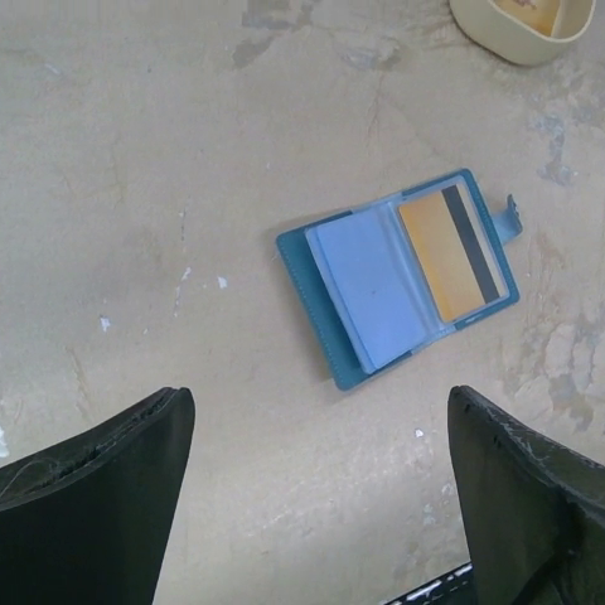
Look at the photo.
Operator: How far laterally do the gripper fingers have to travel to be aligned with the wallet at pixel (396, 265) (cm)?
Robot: Something like 4.0 centimetres to the right.
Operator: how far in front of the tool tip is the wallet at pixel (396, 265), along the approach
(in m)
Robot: 0.179 metres in the pointing direction.
